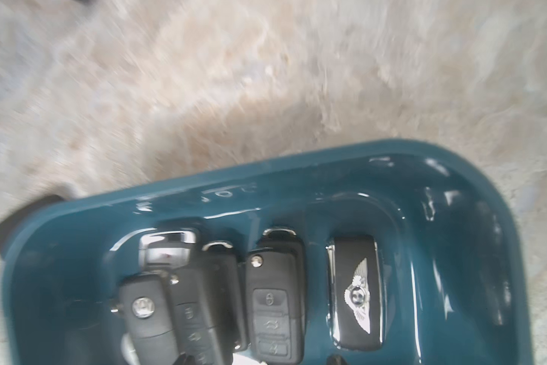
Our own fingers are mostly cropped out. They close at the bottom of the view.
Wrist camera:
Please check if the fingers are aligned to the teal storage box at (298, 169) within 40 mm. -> No.
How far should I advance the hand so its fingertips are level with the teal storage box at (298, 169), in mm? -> About 47 mm.
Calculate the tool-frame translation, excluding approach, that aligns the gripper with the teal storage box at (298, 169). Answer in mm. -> 16 mm right / 55 mm up.
